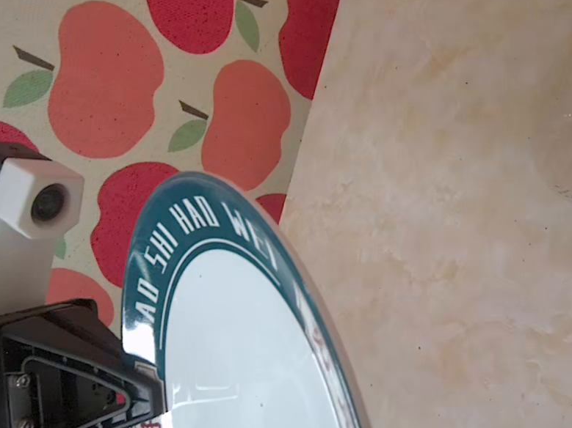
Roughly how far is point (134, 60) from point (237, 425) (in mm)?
624

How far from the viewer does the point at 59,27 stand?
2.183 feet

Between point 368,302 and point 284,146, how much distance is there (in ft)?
1.182

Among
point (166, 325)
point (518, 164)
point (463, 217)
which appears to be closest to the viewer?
point (166, 325)

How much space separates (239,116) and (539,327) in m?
0.551

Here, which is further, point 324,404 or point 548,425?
point 548,425

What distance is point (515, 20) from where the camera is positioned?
1.374 ft

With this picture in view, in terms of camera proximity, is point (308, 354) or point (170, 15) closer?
point (308, 354)

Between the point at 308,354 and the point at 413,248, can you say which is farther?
the point at 413,248

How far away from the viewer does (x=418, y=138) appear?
505 millimetres

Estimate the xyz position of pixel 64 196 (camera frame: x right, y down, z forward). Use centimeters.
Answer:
(-11.0, -0.7, 26.3)

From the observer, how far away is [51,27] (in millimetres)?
662

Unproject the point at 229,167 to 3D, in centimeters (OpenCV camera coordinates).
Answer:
(-8.2, -6.6, 78.9)

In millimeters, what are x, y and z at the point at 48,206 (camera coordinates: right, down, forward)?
(-114, -2, 255)

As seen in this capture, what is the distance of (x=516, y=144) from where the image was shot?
1.282 ft

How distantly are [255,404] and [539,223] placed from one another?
28.9cm

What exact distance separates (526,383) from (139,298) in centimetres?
28.1

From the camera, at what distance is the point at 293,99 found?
31.84 inches

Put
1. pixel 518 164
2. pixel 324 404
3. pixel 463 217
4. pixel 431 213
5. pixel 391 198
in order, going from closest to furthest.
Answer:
pixel 324 404
pixel 518 164
pixel 463 217
pixel 431 213
pixel 391 198

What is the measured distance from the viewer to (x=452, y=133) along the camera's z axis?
1.515ft

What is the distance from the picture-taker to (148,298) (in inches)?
8.53

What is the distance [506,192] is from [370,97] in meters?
0.253

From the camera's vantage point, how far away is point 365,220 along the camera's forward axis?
561 mm
